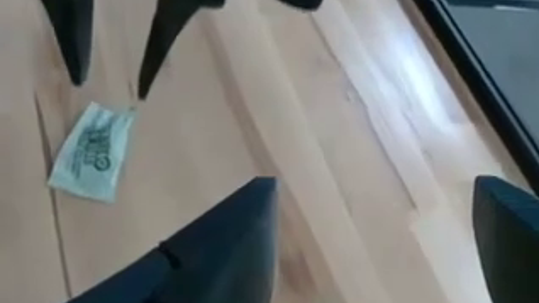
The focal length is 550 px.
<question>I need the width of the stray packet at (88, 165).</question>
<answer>1.3 inches.</answer>
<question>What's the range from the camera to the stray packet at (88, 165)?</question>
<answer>12.1 inches.</answer>
